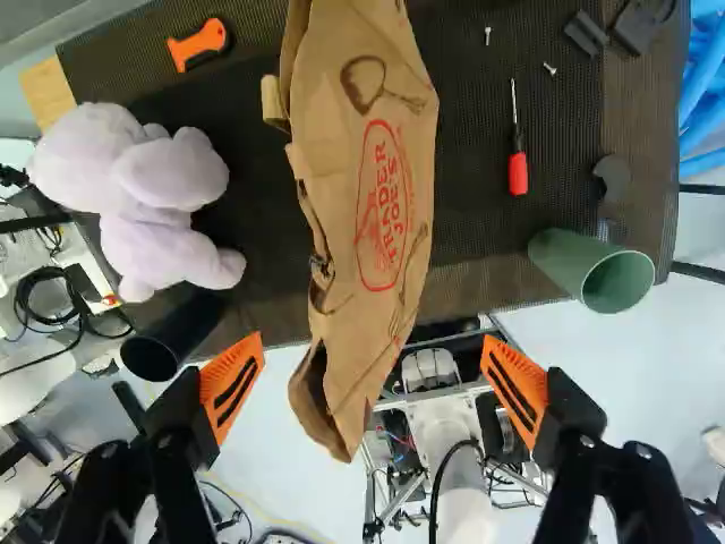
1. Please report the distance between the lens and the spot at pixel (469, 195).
About 46.5 cm
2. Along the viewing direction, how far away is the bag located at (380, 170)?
About 29.5 cm
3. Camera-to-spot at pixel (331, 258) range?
About 18.6 cm
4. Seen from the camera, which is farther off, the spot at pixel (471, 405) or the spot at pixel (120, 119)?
The spot at pixel (471, 405)
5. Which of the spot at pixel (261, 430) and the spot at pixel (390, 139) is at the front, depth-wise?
The spot at pixel (390, 139)
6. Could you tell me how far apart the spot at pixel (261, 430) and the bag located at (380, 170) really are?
About 173.3 cm
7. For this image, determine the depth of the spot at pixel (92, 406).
About 157.8 cm
